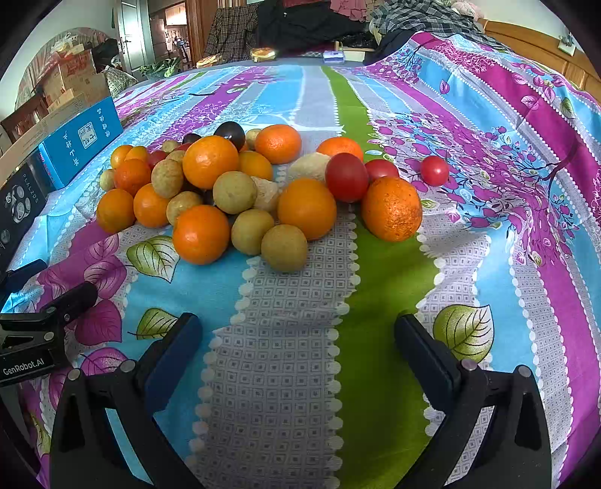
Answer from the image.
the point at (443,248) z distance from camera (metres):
0.117
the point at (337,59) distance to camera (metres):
0.661
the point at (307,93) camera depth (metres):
0.339
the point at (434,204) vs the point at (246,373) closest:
point at (246,373)
